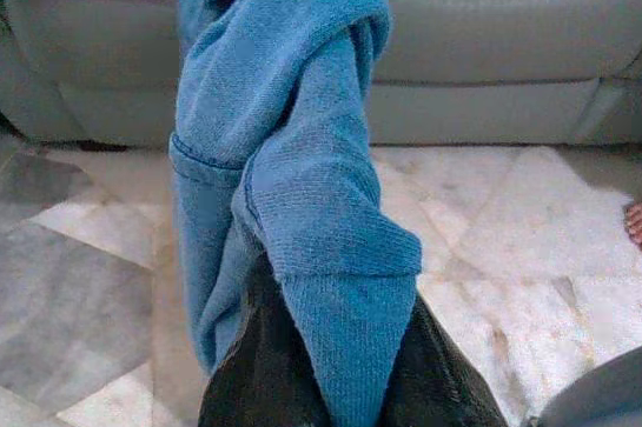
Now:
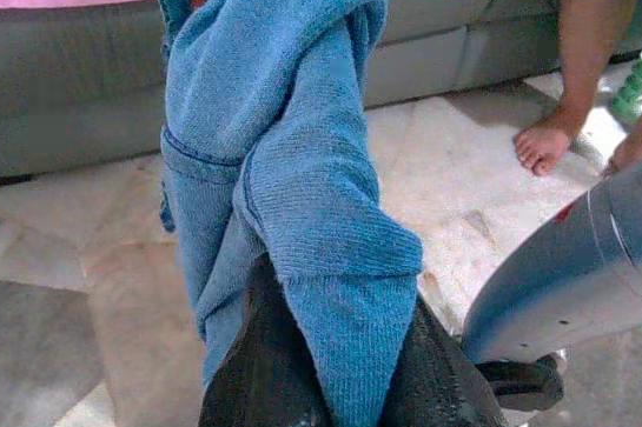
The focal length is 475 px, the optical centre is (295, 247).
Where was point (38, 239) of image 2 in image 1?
[119, 209]
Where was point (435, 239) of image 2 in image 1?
[513, 297]
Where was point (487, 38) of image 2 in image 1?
[620, 95]
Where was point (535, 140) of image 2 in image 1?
out of view
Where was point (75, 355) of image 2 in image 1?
[129, 330]
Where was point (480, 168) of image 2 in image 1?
[579, 232]
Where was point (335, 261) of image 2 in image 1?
moved
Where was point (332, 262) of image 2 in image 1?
moved
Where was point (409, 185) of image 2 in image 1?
[497, 233]
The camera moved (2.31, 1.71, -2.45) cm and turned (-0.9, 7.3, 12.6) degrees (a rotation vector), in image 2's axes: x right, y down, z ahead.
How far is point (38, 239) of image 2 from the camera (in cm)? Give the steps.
Match in image 1: (119, 209)
Lens distortion: small
Without the rotation = (119, 209) rotated by (0.9, -7.3, -12.6) degrees = (41, 248)
Shift in y = 248 - 239 = 9 px, too small to triangulate
Estimated depth: about 97.3 cm
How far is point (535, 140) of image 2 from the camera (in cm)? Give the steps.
Match in image 1: out of view, so can't triangulate
Estimated depth: about 108.1 cm
